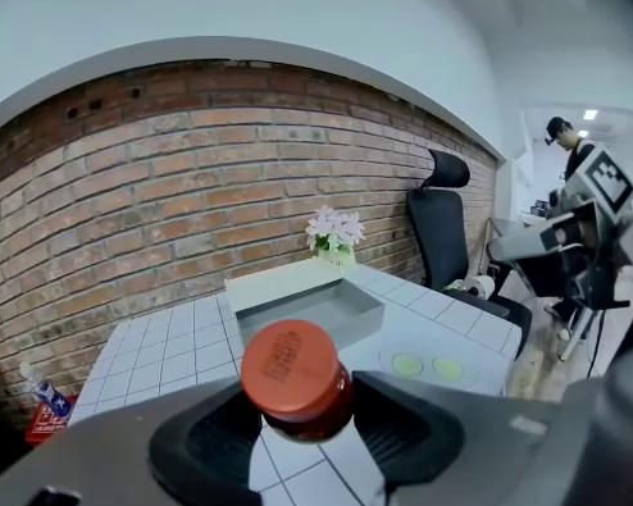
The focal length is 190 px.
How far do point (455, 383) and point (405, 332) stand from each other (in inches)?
4.96

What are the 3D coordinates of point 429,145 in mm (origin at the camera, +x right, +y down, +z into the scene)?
(643, -622, 974)

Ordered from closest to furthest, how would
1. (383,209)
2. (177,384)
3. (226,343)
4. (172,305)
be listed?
(177,384) → (226,343) → (172,305) → (383,209)

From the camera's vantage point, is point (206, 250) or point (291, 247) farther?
point (291, 247)

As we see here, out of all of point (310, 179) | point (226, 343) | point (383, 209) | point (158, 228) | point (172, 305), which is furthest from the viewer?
point (383, 209)

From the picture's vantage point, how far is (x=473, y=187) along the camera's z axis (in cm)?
144.5

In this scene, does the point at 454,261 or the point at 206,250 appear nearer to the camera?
the point at 206,250

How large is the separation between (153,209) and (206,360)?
1.367ft

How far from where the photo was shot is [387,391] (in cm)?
6.2

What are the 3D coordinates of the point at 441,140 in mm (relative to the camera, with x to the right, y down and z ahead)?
(775, -715, 1037)

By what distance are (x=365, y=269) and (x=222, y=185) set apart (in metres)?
0.500

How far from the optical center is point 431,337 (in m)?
0.295

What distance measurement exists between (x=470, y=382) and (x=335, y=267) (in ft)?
1.104

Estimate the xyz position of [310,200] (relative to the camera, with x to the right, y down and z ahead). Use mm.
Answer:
(-18, -179, 654)

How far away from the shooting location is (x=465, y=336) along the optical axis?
0.282 meters

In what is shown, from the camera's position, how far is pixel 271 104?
524mm

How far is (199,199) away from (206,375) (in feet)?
1.457

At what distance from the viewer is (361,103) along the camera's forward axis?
2.273 feet

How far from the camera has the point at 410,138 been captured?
34.61 inches

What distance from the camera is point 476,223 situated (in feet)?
5.259

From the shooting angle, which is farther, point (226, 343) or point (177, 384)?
point (226, 343)

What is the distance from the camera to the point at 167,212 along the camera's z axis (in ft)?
1.424

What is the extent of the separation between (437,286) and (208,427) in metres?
1.027
